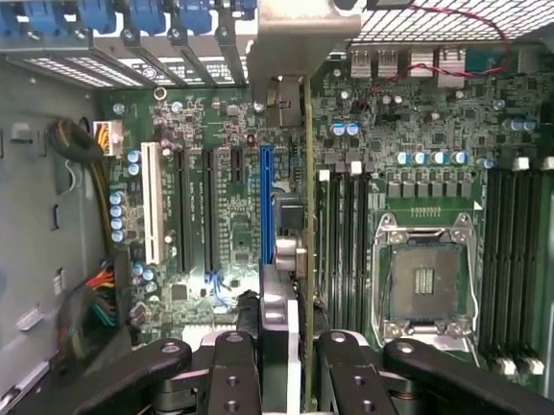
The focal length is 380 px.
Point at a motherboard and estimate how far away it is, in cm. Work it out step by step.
Position in the image: (433, 167)
Edges: (110, 185), (543, 220)
Apparent span = √((543 - 110)² + (220 - 185)²) = 434 px
Physical span ≈ 31.4 cm
Depth = focal length × physical span / apparent span = 380 × 31.4 / 434 = 27.5 cm
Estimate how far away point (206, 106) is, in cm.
26.9
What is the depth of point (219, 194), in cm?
27.4
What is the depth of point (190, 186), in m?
0.273
